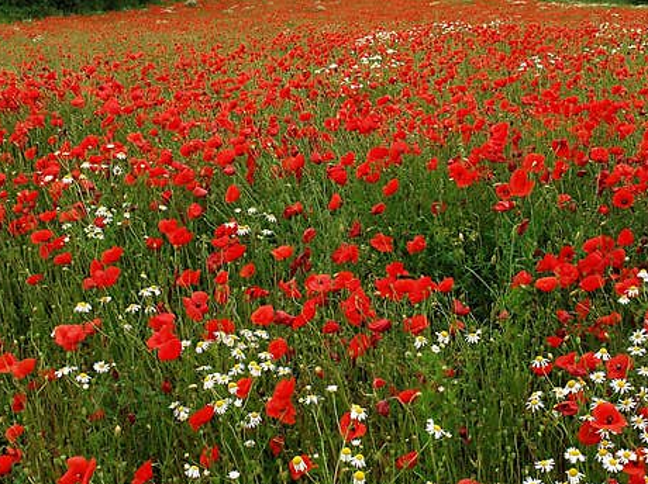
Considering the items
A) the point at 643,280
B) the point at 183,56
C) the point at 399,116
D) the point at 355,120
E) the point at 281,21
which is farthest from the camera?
the point at 281,21

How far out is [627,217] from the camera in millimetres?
4051

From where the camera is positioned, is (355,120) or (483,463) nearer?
(483,463)

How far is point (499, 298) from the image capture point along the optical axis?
321 cm

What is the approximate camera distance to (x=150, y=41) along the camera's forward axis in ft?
57.6

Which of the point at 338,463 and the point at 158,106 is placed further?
the point at 158,106

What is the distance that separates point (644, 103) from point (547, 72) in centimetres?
234

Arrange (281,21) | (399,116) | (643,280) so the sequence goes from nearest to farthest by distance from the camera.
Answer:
(643,280) < (399,116) < (281,21)

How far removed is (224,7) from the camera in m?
30.0

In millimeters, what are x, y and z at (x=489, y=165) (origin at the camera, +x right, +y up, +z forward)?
(1058, 488, 4681)

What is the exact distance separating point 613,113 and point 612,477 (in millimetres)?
3201

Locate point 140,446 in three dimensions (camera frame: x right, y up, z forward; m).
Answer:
(-0.68, -0.76, 2.75)

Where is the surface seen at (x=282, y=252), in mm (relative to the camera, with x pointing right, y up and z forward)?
(-172, -45, 3114)

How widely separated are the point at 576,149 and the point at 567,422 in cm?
247

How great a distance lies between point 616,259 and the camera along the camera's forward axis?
292 cm

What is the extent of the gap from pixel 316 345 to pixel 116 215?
1865 mm

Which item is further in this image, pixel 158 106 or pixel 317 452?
pixel 158 106

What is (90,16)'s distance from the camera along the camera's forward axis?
93.7 ft

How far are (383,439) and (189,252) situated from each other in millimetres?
2127

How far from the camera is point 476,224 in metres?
4.28

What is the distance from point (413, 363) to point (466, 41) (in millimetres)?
10534

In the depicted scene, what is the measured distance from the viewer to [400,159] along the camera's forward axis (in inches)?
174

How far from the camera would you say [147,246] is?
13.8ft
